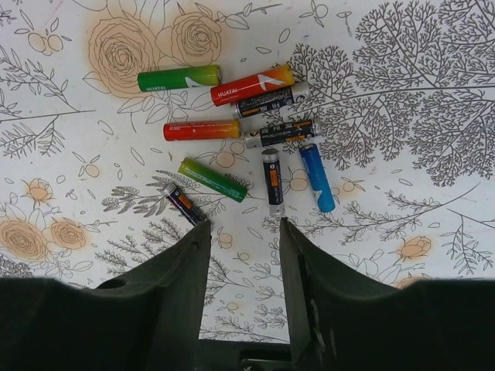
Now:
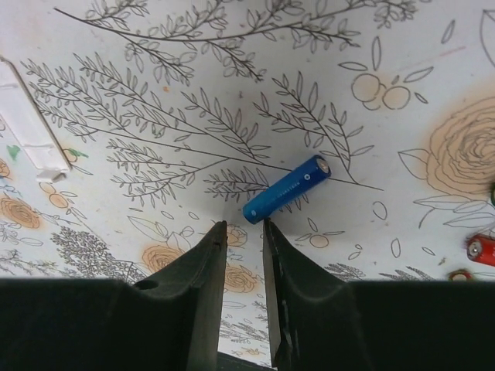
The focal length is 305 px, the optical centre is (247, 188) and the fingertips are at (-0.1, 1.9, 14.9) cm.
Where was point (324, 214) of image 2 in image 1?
[79, 144]
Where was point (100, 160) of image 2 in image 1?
out of view
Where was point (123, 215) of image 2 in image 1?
out of view
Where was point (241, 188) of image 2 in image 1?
[22, 143]
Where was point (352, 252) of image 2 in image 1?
[117, 172]
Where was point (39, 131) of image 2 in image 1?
out of view
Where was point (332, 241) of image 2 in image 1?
[99, 167]
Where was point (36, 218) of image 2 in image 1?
out of view
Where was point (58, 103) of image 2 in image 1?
out of view
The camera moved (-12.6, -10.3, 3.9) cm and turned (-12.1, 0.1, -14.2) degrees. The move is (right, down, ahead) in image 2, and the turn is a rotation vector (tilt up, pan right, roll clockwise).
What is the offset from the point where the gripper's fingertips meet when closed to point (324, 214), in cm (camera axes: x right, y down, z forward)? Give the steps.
In image 1: (79, 144)
Lens distortion: small
Without the rotation = (79, 144) rotated by (12.1, -0.1, 14.2) degrees = (92, 32)
Parallax in x = 92 - 324 = -232 px
Pixels from centre = 92 - 247 = -155 px
Depth = (focal length * move right - pixels from centre * move ahead) / parallax = (305 * (-12.6) - (-155) * 3.9) / (-232) = (-3843 - (-604.5)) / (-232) = -3238.5 / (-232) = 14.0 cm
Right of the camera = (x - centre x) * depth / focal length = (324 - 247) * 14.0 / 305 = 3.5 cm
Down from the camera = (y - centre y) * depth / focal length = (214 - 188) * 14.0 / 305 = 1.2 cm
From the fingertips = (right, down, depth) - fingertips = (3.5, 1.2, 14.0) - (-0.1, 1.9, 14.9) = (3.6, -0.7, -0.9) cm
Between the fingers? maybe
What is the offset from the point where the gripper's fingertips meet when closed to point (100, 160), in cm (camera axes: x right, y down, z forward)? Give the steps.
In image 1: out of view, so can't triangulate
Estimated depth ≈ 14.9 cm
Right of the camera = (x - centre x) * depth / focal length = (100 - 247) * 14.9 / 305 = -7.2 cm
Down from the camera = (y - centre y) * depth / focal length = (160 - 188) * 14.9 / 305 = -1.4 cm
From the fingertips = (right, down, depth) - fingertips = (-7.2, -1.4, 14.9) - (-0.1, 1.9, 14.9) = (-7.1, -3.3, 0.0) cm
Between the fingers? no
